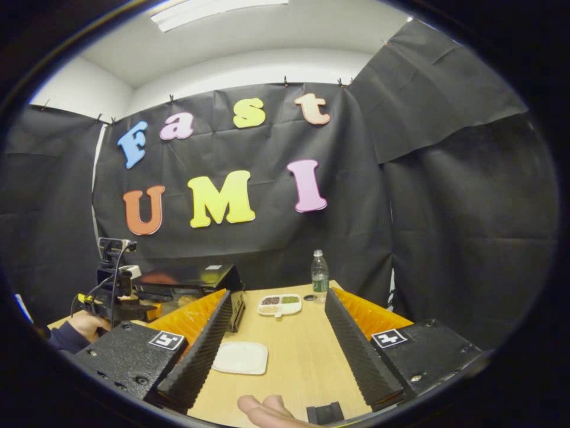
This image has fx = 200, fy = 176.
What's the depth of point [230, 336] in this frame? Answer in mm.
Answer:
446 millimeters
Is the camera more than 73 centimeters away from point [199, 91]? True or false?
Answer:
true
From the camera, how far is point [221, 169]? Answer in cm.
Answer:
97.3 centimeters
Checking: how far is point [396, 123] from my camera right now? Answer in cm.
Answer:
76.5 centimeters
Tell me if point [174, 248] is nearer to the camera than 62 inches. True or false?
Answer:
true
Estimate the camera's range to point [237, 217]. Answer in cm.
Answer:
96.2 centimeters
